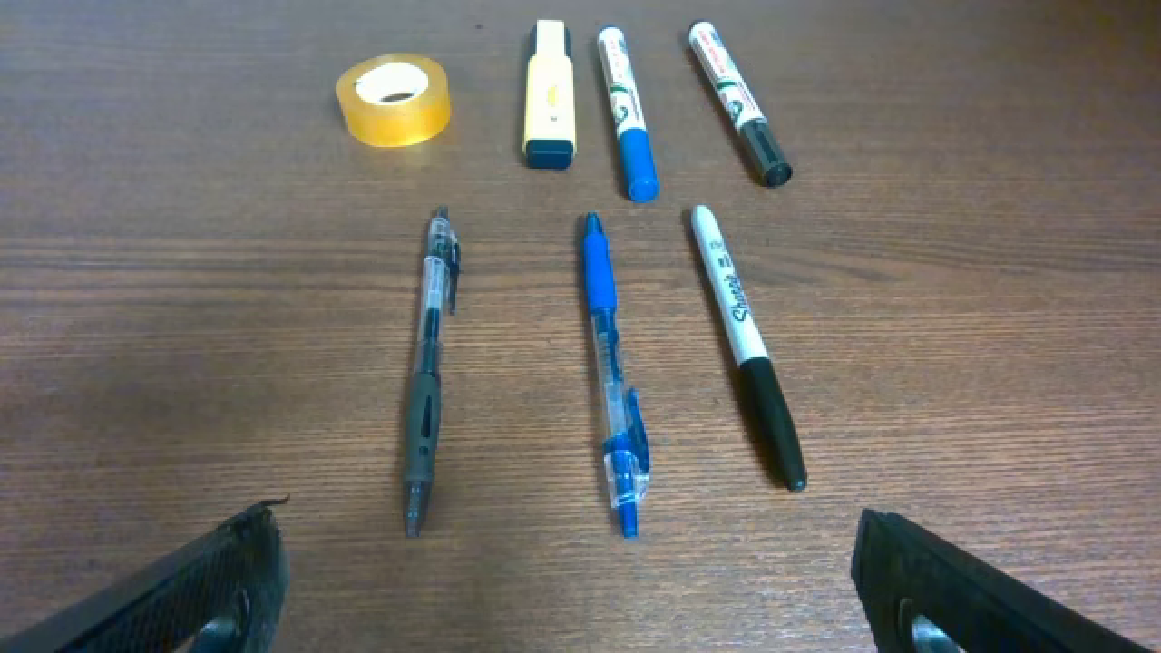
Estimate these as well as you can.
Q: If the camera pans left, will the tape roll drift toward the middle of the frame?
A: yes
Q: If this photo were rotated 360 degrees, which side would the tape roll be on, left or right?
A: left
